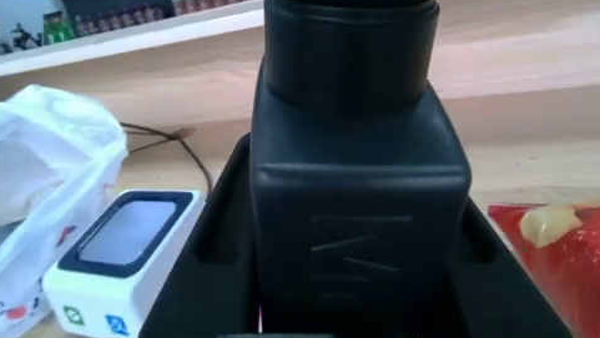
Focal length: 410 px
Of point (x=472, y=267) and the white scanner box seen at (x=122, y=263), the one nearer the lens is point (x=472, y=267).
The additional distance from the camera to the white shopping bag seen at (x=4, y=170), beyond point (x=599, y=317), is thirty-three centimetres.
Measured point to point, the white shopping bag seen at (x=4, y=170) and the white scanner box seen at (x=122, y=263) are thirty-five centimetres apart.
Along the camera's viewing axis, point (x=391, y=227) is seven centimetres out.
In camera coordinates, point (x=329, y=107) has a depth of seven centimetres.
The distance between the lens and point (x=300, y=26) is seven centimetres.
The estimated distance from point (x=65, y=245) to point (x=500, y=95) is fifty-one centimetres.
